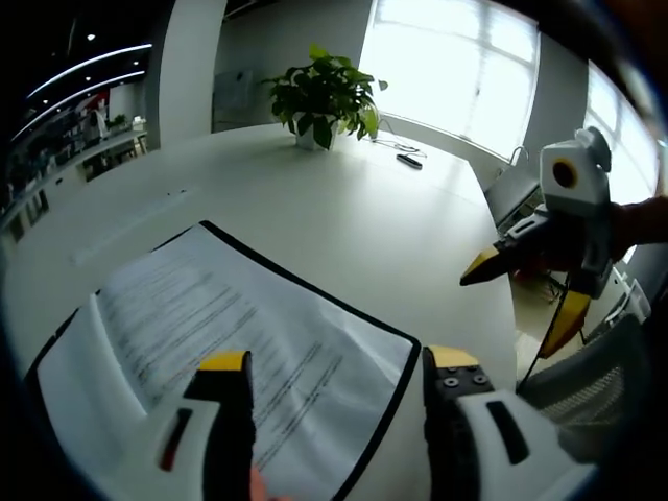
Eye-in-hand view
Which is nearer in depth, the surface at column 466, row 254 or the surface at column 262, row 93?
That's the surface at column 466, row 254.
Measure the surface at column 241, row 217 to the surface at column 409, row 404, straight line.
My estimate is 31 centimetres.
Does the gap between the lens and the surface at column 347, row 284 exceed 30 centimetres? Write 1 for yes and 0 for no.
0
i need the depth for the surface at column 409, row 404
The camera is 14 centimetres from the surface at column 409, row 404.
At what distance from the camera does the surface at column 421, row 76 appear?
Somewhere near 153 centimetres.
